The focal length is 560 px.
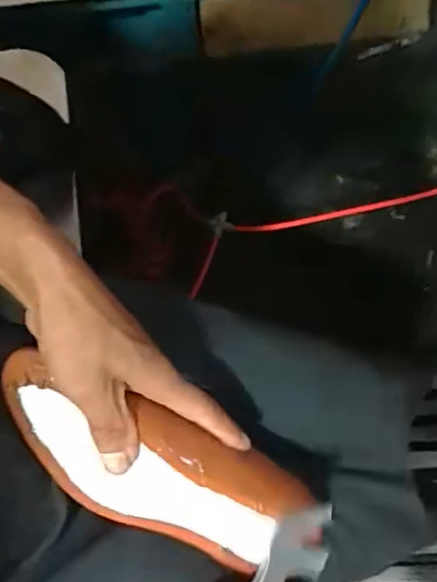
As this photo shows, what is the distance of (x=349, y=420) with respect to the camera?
0.465 m

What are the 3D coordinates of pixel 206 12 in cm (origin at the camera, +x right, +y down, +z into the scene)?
(-1.3, -35.3, 72.7)

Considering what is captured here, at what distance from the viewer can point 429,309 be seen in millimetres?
1372

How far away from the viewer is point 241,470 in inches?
15.52

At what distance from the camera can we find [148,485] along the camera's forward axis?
39.7cm

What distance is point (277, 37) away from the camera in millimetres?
790

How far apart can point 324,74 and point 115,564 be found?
0.731m

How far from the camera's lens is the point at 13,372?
0.382 metres

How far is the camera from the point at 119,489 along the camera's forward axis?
0.396m

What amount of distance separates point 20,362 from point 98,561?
0.497 ft

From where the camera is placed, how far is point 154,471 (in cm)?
39.9

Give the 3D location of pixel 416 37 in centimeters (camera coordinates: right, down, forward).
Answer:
(29.3, -37.0, 82.1)

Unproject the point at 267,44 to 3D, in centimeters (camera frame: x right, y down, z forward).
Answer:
(7.2, -34.7, 80.1)

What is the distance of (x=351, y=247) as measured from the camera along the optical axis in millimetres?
1426
